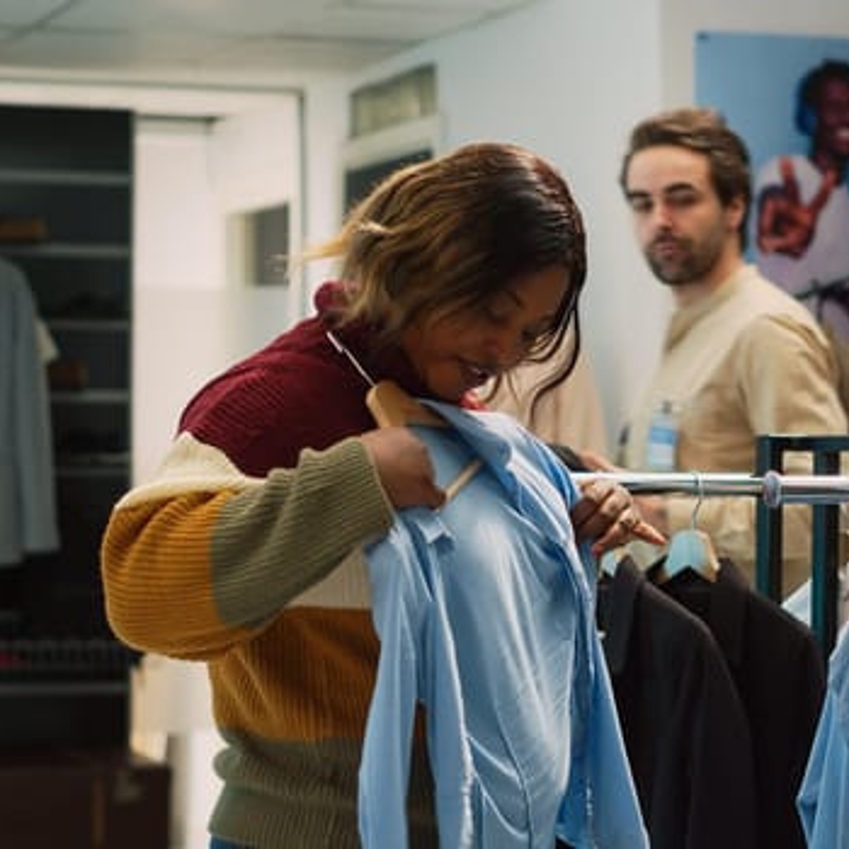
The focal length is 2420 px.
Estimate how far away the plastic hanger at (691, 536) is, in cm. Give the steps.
Opposite edges: (700, 475), (697, 573)
Real span ≈ 10.9 cm
Apparent span = sqrt((700 - 697)^2 + (573 - 475)^2) = 98 px
Depth = focal length * real span / apparent span = 2420 * 10.9 / 98 = 269.2 cm
